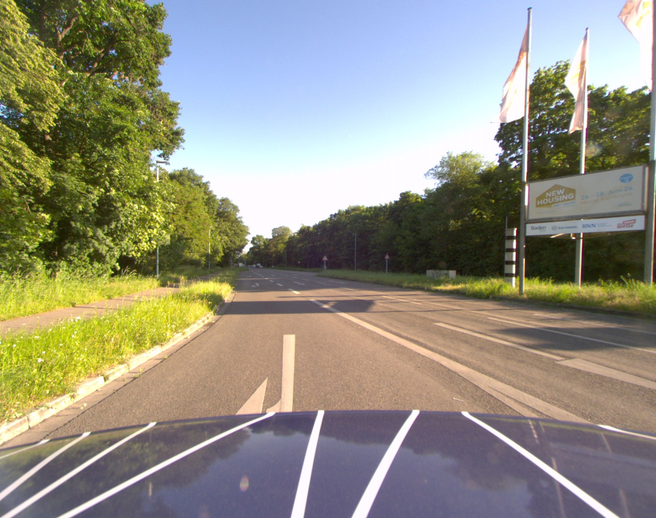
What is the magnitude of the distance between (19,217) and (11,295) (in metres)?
3.44

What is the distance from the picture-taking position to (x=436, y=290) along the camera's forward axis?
15.4 m

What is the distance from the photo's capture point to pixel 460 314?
9.20 meters

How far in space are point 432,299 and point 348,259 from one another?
2104 inches

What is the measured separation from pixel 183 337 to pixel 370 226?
6188 cm

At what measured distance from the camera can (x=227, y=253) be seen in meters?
78.9

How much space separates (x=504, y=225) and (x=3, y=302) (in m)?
38.3

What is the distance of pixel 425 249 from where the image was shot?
42.4m

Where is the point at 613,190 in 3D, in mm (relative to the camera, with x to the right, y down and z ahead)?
(9454, -2235, 9581)

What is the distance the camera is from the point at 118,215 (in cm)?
1348

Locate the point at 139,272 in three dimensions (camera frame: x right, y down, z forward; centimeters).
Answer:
(-1286, 92, 1879)

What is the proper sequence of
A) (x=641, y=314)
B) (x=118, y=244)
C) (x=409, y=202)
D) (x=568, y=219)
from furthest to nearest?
(x=409, y=202) → (x=118, y=244) → (x=568, y=219) → (x=641, y=314)

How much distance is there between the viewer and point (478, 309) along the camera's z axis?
395 inches

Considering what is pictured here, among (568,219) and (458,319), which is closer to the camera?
(458,319)

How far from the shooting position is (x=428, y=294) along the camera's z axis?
1495 cm

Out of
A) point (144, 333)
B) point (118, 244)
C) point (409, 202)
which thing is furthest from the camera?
point (409, 202)

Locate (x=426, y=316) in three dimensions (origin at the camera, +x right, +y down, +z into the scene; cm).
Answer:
(318, 186, 905)

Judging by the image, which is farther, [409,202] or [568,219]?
[409,202]

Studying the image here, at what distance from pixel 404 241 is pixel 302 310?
37.1 meters

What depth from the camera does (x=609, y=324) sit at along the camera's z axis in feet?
24.4

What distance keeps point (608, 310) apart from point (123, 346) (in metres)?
12.2

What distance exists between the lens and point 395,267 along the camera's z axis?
48764 mm

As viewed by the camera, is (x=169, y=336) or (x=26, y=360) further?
(x=169, y=336)
